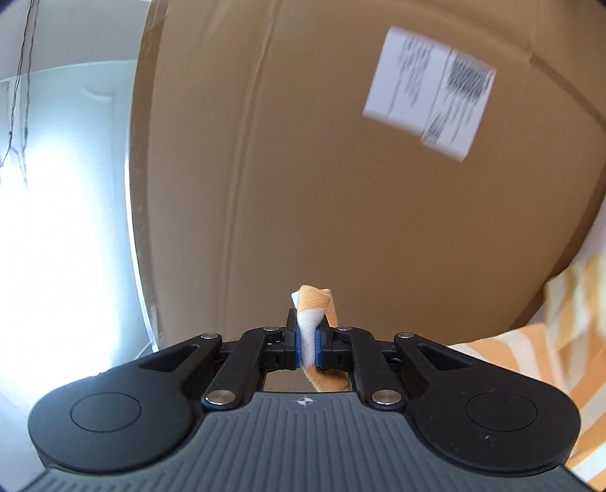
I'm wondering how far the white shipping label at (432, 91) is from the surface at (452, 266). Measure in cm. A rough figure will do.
Somewhere around 17 centimetres.
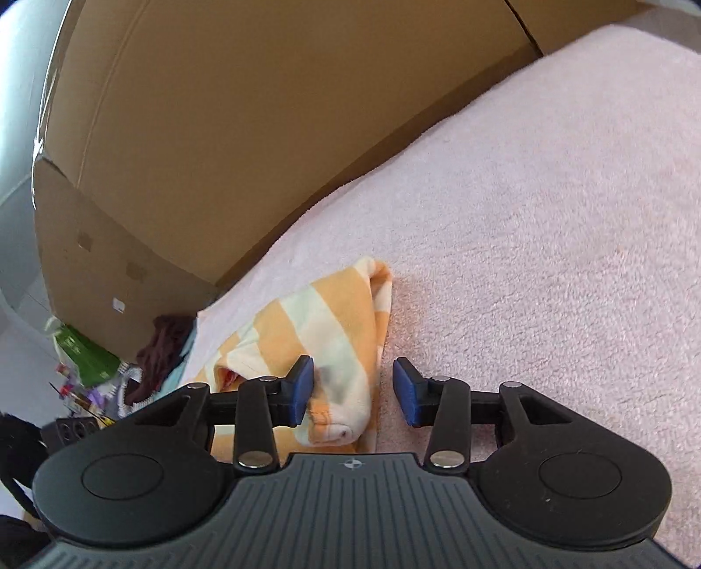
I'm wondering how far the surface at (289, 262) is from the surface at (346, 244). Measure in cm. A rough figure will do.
Somewhere around 12 centimetres.
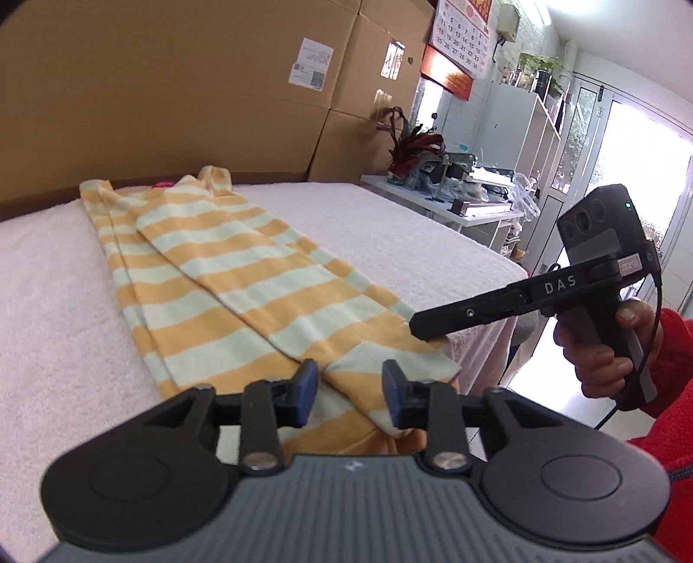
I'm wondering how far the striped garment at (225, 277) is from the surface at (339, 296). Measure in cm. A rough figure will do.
Somewhere around 9 centimetres.
